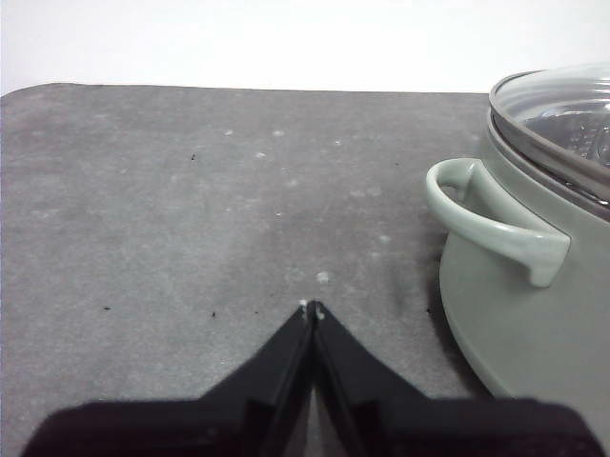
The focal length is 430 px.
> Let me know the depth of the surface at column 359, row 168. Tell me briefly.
The camera is separated from the surface at column 359, row 168 by 48.5 centimeters.
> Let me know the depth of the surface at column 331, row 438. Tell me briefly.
The camera is separated from the surface at column 331, row 438 by 9.5 centimeters.
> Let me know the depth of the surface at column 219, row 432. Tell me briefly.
The camera is separated from the surface at column 219, row 432 by 5.2 centimeters.
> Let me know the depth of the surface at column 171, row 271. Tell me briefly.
The camera is separated from the surface at column 171, row 271 by 32.9 centimeters.
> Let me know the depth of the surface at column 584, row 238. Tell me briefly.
The camera is separated from the surface at column 584, row 238 by 15.9 centimeters.
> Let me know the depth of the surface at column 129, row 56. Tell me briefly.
The camera is separated from the surface at column 129, row 56 by 70.5 centimeters.
